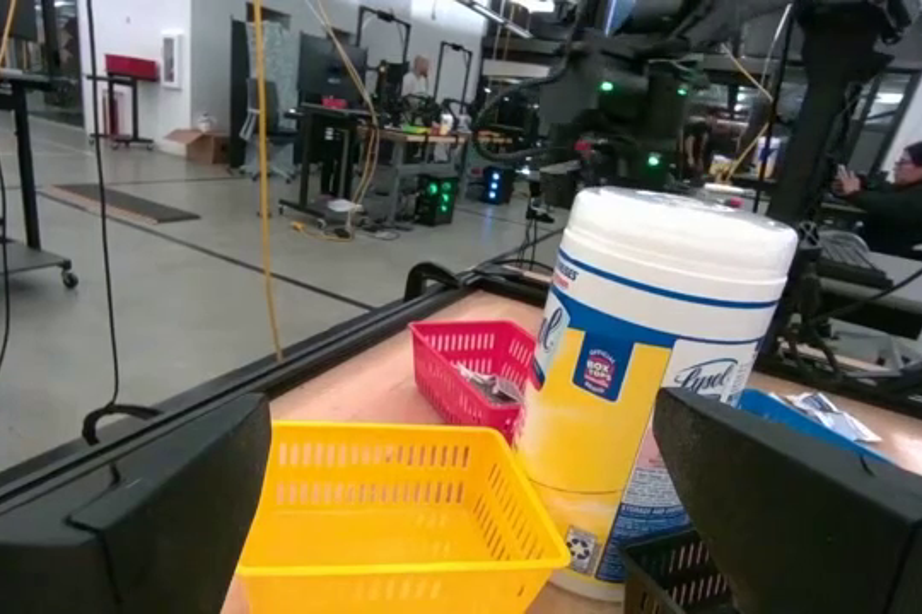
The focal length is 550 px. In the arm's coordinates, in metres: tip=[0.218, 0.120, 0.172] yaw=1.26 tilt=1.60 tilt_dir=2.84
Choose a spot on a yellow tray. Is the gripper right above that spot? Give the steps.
Yellow tray: pixel (388, 497)
Going straight down, the gripper lands: below the image
Gap right in the image ≈ 0.000 m
Gap up in the image ≈ 0.194 m
Image right, in the arm's axes = (cos(yaw), sin(yaw)) = (cos(1.26), sin(1.26)) = (0.306, 0.952)
Image up, in the arm's axes = (-sin(yaw), cos(yaw)) = (-0.952, 0.306)
Move = gap right × image right + gap up × image up = 0.000 × (0.306, 0.952) + 0.194 × (-0.952, 0.306) = (-0.185, 0.059) m
Goal = tip + move = (0.218, 0.120) + (-0.185, 0.059) = (0.033, 0.179) m
Distance to move = √((-0.185)² + 0.059²) = 0.194 m
Lined up (within 0.02 m)? 0.194 ≥ 0.02, so no
